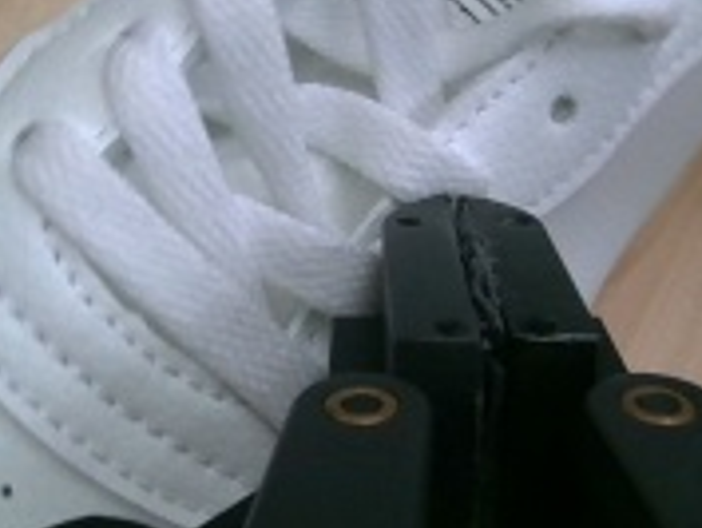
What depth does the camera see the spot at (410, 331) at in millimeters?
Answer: 78 millimeters
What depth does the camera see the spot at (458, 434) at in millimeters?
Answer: 79 millimeters
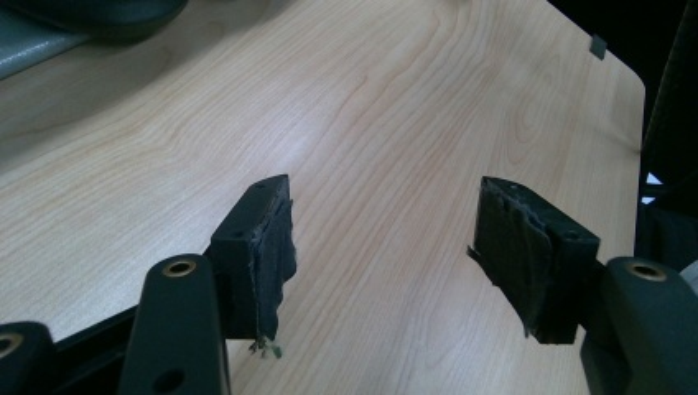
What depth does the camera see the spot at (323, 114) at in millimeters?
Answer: 232 millimeters
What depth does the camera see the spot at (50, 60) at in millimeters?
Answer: 181 millimeters
